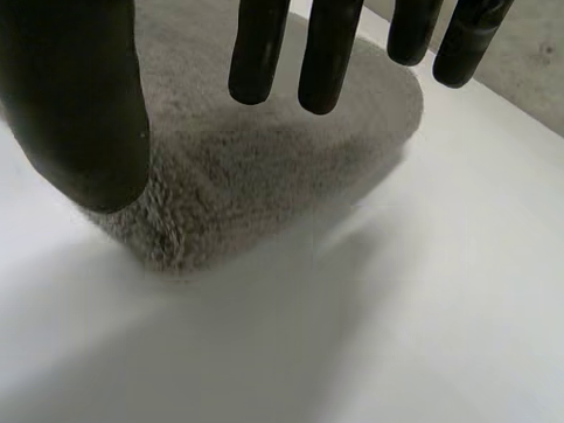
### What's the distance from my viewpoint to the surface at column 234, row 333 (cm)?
20.0 centimetres

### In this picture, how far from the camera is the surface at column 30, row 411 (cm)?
15.1 centimetres

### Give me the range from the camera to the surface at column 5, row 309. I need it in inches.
6.6 inches

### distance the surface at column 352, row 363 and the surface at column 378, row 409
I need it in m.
0.022 metres

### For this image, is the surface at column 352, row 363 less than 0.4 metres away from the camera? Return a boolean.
True

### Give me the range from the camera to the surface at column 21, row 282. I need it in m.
0.176 metres

